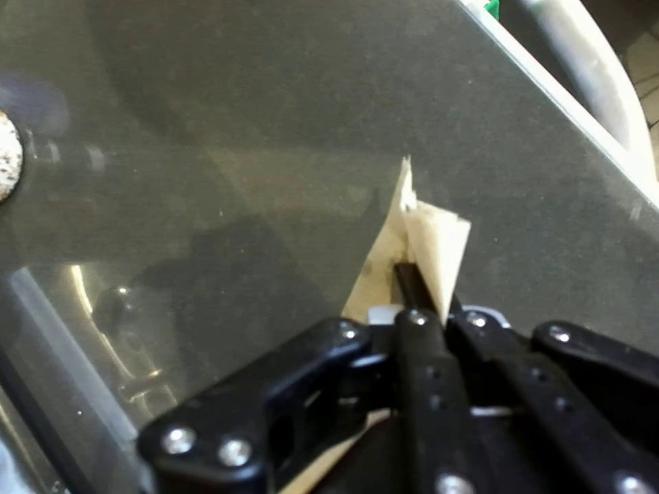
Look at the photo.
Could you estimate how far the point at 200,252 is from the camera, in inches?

Approx. 10.5 in.

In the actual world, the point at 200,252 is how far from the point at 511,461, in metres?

Approx. 0.211 m.

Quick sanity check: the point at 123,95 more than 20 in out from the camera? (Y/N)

N.

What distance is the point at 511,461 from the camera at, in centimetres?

Approx. 8.4 cm.

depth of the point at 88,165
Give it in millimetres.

Approx. 286 mm.

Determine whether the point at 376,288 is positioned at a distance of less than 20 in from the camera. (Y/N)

Y.

